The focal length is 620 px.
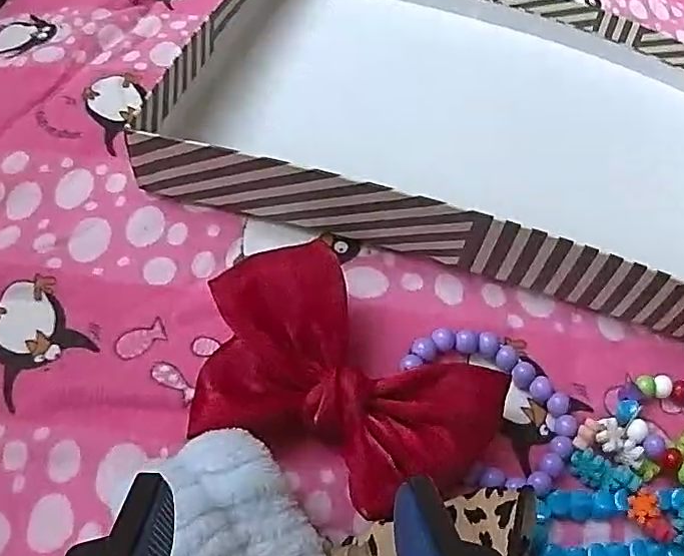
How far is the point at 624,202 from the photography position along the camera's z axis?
0.298 metres

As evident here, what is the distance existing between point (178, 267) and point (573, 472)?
0.574 feet

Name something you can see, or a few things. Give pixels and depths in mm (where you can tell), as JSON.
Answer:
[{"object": "purple bead bracelet", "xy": [475, 350]}, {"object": "red bow", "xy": [339, 385], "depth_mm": 199}, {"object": "leopard-print bow", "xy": [480, 525], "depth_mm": 171}, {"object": "shallow striped box", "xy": [395, 214], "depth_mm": 240}]

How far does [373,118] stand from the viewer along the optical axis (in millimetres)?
312

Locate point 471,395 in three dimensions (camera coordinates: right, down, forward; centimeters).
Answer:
(4.3, 3.8, 19.9)

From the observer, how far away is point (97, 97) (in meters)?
0.304

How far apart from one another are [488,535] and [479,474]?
0.119 feet

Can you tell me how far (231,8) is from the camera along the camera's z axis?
323 millimetres

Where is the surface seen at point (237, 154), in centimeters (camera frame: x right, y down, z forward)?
(-4.0, -4.8, 23.5)

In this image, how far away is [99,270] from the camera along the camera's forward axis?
0.243m

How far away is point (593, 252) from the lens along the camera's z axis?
0.742ft

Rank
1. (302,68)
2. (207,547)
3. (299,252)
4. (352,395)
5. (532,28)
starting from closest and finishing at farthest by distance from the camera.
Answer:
1. (207,547)
2. (352,395)
3. (299,252)
4. (302,68)
5. (532,28)

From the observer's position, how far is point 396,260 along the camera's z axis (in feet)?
0.854

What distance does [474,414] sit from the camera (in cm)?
19.7

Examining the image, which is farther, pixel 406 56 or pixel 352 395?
pixel 406 56

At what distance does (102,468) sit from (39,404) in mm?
36

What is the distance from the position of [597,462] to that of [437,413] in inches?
2.58

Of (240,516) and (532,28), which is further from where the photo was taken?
(532,28)
